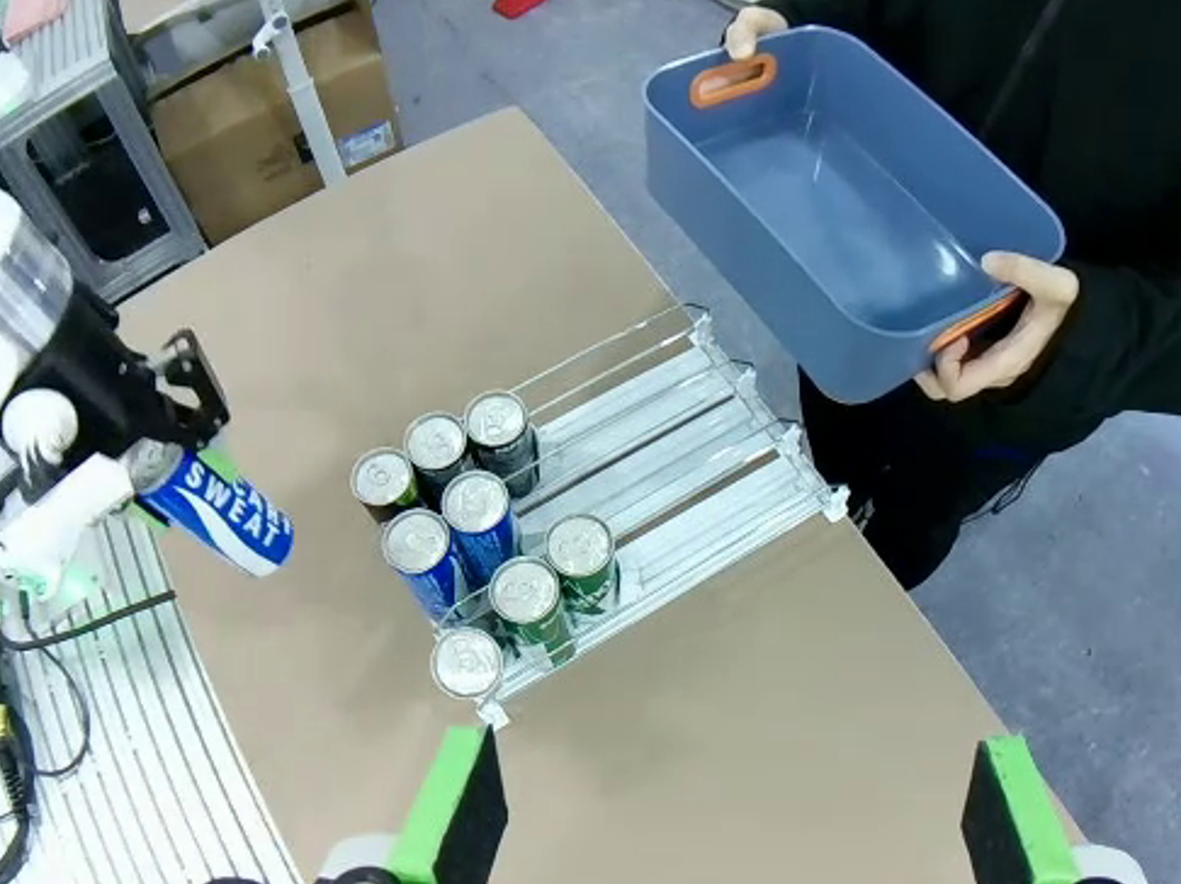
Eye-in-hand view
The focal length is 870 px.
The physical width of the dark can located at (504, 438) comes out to 2.1 in.
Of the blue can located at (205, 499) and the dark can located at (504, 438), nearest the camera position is the blue can.
